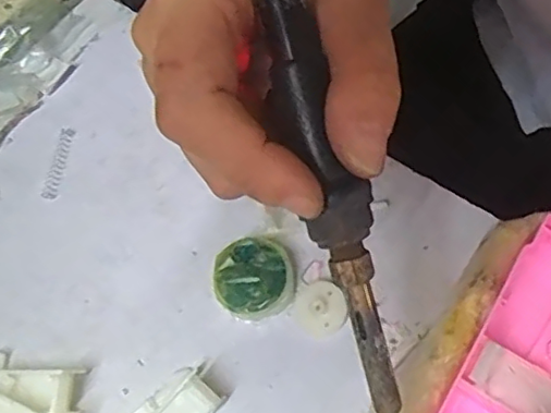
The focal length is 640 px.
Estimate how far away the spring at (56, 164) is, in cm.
30.9
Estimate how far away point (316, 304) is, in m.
0.271
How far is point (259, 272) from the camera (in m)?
0.267
